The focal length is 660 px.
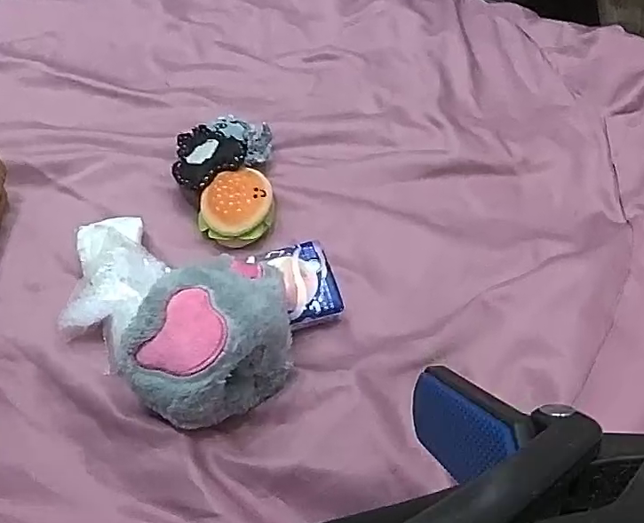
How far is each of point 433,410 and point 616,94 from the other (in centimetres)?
50.0

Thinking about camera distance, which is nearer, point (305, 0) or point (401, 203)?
point (401, 203)

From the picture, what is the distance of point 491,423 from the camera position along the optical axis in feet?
0.343

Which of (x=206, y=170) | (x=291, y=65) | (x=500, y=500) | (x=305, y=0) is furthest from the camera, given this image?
(x=305, y=0)

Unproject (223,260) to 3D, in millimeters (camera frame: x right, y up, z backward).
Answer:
(-54, 0, -365)

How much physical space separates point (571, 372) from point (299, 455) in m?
0.167

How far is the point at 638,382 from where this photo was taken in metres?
0.369

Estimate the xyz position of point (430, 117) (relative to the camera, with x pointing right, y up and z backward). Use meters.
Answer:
(0.089, 0.113, -0.520)

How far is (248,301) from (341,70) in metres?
0.309

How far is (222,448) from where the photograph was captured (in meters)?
0.348

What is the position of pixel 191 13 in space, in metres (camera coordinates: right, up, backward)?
(-0.132, 0.261, -0.655)

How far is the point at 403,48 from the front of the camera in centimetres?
58.2

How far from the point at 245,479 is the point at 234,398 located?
1.78 inches

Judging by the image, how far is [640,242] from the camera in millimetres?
436

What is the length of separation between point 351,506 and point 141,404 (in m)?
0.131

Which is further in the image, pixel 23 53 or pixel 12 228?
pixel 23 53

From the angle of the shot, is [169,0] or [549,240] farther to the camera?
[169,0]

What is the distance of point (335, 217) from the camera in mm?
465

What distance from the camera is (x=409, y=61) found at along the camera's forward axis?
0.570m

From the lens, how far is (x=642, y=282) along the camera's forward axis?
414mm

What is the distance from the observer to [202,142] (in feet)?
1.561

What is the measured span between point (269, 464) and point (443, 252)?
18.8 centimetres

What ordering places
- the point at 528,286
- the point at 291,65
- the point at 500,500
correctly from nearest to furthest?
1. the point at 500,500
2. the point at 528,286
3. the point at 291,65
